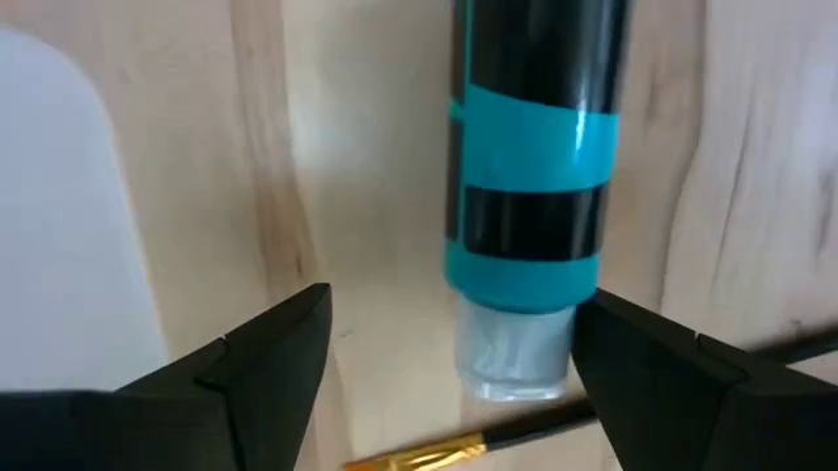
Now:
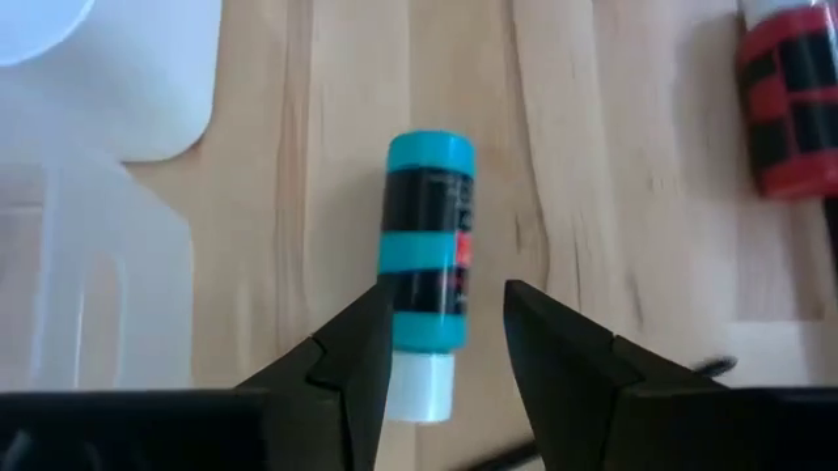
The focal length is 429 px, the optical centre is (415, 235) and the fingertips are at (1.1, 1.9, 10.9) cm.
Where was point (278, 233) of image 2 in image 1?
[240, 83]
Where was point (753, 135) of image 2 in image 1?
out of view
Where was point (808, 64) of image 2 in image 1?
out of view
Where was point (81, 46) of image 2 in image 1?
out of view
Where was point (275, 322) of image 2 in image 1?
[257, 203]
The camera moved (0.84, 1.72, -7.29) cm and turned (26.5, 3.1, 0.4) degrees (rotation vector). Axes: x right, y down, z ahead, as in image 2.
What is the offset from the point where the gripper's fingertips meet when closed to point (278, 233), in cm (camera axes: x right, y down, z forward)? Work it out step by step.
In image 1: (240, 83)
Lens distortion: small
With the camera's turn undone = (240, 83) rotated by (-26.5, -3.1, -0.4) degrees = (221, 288)
Disparity in x = 221 - 278 = -57 px
Pixels from centre = 221 - 415 = -194 px
Depth = (focal length × move right - pixels from centre × move ahead) / disparity = (429 × 0.84 - (-194) × (-7.29)) / (-57) = (360.36 - 1414.26) / (-57) = -1053.9 / (-57) = 18.5 cm
Right of the camera = (x - centre x) × depth / focal length = (278 - 415) × 18.5 / 429 = -5.9 cm
Down from the camera = (y - centre y) × depth / focal length = (233 - 235) × 18.5 / 429 = -0.1 cm
Offset = (right, down, depth) - fingertips = (-5.9, -0.1, 18.5) - (1.1, 1.9, 10.9) = (-7.0, -2.0, 7.6) cm
Between the fingers? no
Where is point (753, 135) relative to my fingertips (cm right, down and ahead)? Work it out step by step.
In image 1: out of view, so can't triangulate
Depth by eye ≈ 19.0 cm
Right of the camera ≈ 15.2 cm
Down from the camera ≈ -4.5 cm
Offset = (right, down, depth) - fingertips = (15.2, -4.5, 19.0) - (1.1, 1.9, 10.9) = (14.1, -6.4, 8.1) cm
Between the fingers? no
